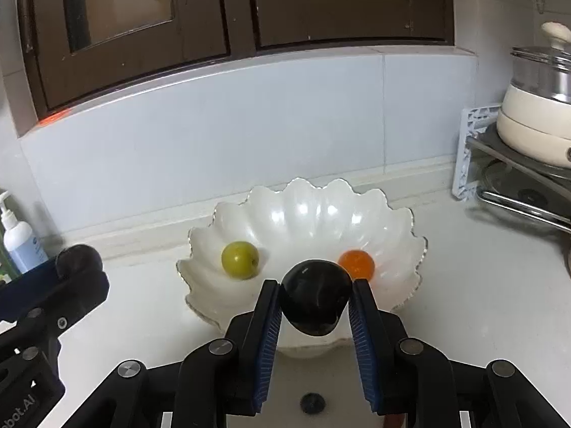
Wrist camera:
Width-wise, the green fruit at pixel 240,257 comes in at 49 mm.
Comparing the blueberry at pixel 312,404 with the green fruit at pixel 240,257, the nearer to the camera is the blueberry.
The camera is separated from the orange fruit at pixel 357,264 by 349 mm.
